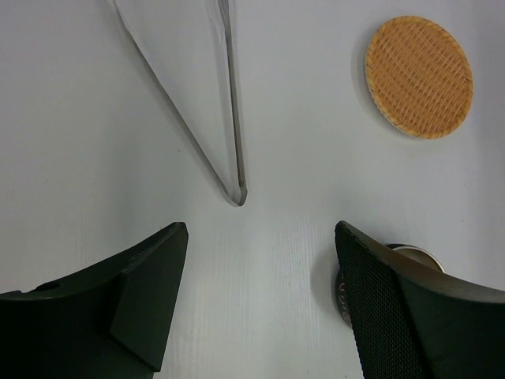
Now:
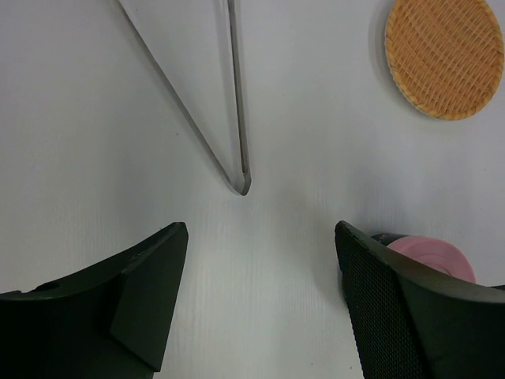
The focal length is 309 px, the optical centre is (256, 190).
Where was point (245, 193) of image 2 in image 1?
[241, 204]
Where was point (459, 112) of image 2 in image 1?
[436, 131]
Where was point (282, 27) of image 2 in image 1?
[274, 57]
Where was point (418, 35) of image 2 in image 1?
[395, 64]
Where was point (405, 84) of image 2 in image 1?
[386, 106]
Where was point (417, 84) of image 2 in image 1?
[396, 106]
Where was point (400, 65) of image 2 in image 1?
[380, 90]
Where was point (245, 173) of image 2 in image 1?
[241, 186]
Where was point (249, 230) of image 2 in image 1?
[246, 240]
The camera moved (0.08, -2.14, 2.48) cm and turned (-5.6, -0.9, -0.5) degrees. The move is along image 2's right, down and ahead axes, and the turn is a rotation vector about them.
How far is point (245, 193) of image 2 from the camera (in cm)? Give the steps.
Same point in image 1: (241, 204)
Lens distortion: small
With the camera's turn undone = (241, 204) rotated by (5.6, 0.9, 0.5) degrees = (246, 174)
Shift in y = 174 − 193 = -19 px
Pixels from centre = 174 − 190 = -16 px
Depth = (focal length × move down − pixels from centre × move ahead) / shift = (309 × (-2.14) − (-16) × 2.48) / (-19) = (-661.26 − (-39.68)) / (-19) = -621.58 / (-19) = 32.7 cm
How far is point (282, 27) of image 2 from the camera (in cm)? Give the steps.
Same point in image 1: (274, 57)
Lens distortion: small
With the camera's turn undone = (274, 57) rotated by (5.6, 0.9, 0.5) degrees = (281, 20)
Shift in y = 20 − 27 = -7 px, too small to triangulate
Depth by eye ≈ 35.0 cm
